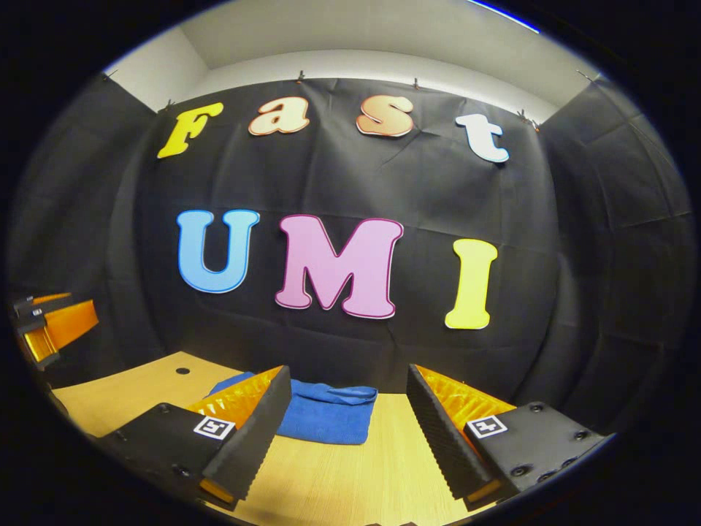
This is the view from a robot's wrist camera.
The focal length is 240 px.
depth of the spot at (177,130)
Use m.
0.674 m
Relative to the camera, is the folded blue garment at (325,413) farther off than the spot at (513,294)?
no
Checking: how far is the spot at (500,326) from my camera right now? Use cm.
63.4 cm
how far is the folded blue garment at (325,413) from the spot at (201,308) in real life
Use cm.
56.7 cm
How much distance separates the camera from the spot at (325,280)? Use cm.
65.1 cm
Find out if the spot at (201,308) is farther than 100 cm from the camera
no
